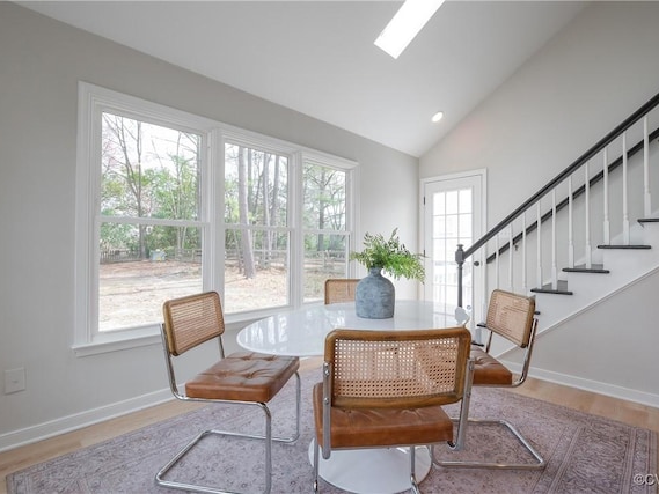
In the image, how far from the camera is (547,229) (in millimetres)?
3552

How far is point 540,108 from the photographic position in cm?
361

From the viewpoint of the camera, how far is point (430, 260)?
4498 millimetres

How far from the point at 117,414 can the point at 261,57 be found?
2.67 metres

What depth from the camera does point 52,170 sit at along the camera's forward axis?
2.00m

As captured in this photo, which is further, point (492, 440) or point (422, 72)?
point (422, 72)

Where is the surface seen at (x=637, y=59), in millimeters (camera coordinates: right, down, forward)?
(2825, -1719, 3090)

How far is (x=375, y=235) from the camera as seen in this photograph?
160 inches

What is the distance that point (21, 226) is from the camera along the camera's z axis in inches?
74.9

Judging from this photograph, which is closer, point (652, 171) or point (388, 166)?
point (652, 171)

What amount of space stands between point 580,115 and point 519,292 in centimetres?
187

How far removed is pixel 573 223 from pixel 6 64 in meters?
4.49

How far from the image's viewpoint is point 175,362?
2.48 m

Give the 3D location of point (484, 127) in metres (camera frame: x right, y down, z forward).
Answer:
(1.83, -1.40, 4.00)

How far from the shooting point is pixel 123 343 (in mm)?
2243

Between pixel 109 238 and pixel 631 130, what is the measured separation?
437 cm

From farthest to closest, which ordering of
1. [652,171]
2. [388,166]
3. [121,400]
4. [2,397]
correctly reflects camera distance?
[388,166] → [652,171] → [121,400] → [2,397]

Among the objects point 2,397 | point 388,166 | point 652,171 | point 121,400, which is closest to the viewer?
point 2,397

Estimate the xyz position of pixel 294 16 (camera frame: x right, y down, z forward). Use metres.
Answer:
(-0.24, -1.61, 2.40)

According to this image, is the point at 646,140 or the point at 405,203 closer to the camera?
the point at 646,140

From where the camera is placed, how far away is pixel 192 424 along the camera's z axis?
2142 millimetres

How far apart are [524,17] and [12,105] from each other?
3.98 meters

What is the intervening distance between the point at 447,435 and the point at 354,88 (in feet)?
9.60
